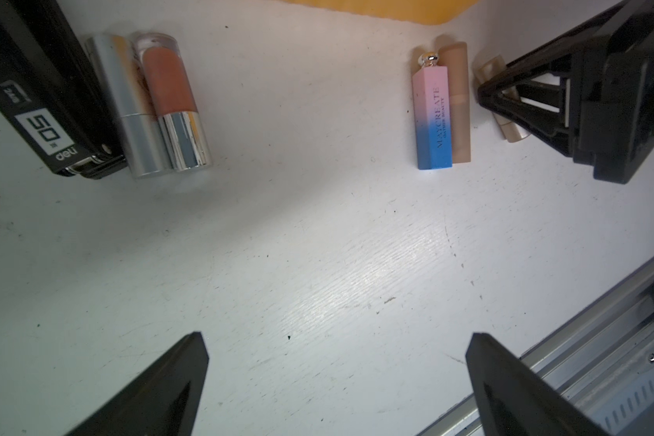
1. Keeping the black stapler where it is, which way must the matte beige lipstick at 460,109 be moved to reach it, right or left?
left
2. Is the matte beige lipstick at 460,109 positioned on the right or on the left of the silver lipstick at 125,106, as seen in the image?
right
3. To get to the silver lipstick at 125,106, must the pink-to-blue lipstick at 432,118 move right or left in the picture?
left
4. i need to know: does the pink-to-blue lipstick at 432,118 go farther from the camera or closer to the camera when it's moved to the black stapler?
closer
